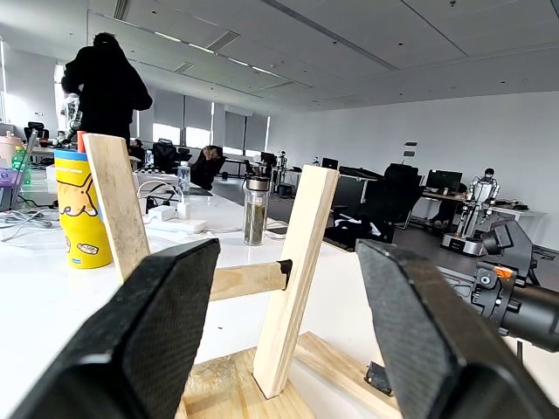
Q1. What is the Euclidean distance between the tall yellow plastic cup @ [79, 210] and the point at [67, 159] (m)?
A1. 0.09 m.

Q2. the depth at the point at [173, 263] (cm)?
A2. 7 cm.

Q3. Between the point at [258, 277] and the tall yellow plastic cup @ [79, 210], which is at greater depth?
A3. The tall yellow plastic cup @ [79, 210].

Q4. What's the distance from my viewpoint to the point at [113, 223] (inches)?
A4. 6 in.

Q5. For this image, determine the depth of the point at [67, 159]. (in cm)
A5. 43 cm.

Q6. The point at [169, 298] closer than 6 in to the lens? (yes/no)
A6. Yes.

